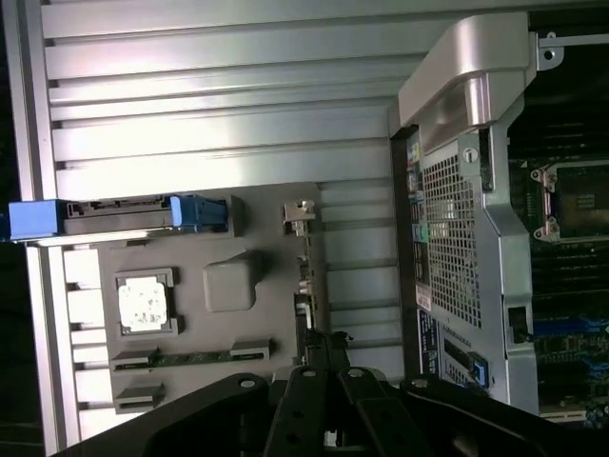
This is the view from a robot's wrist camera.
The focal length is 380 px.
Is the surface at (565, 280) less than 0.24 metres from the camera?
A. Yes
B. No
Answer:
B. No
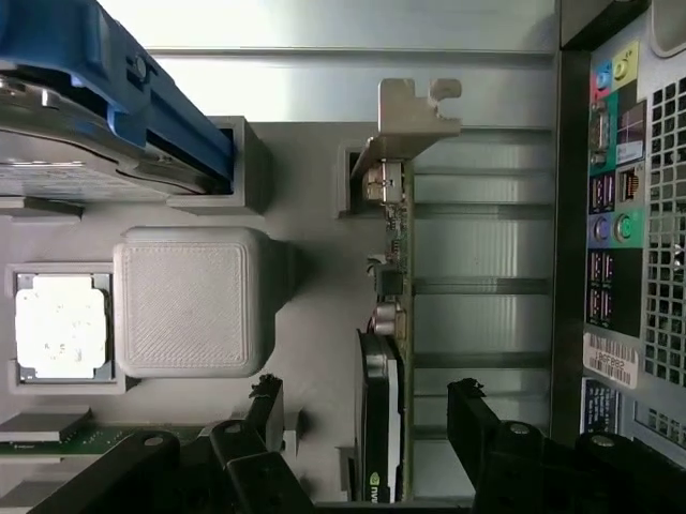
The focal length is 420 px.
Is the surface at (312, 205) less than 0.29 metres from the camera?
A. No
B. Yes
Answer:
B. Yes
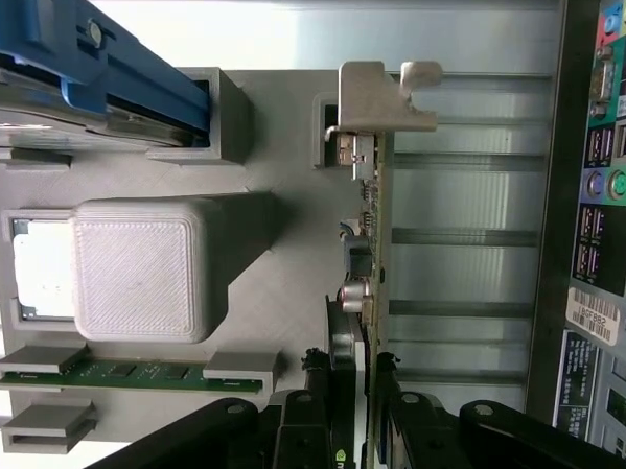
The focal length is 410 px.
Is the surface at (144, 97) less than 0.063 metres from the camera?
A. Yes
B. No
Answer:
B. No
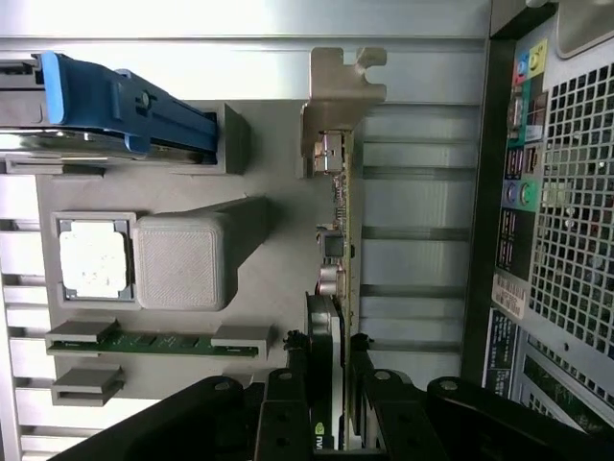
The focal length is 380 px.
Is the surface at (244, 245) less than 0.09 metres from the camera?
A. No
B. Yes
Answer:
A. No
